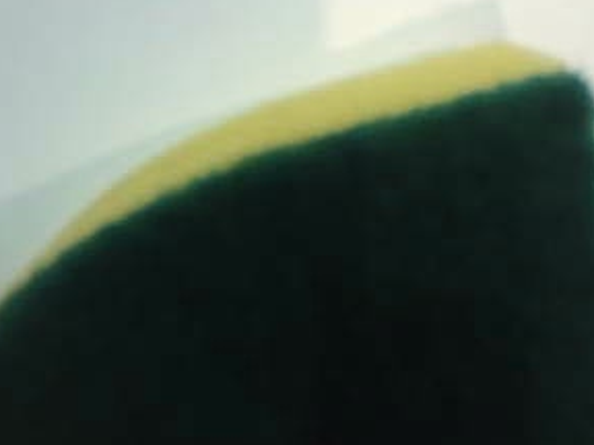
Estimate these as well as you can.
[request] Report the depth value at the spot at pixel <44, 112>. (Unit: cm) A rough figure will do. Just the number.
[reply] 10
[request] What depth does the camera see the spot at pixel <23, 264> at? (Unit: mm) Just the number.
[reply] 103
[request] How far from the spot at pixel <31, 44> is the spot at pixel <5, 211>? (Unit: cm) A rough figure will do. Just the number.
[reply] 2
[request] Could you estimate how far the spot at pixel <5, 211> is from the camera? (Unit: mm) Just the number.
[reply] 100
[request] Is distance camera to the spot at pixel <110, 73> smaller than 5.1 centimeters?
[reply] No
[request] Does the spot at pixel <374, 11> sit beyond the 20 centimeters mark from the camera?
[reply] No
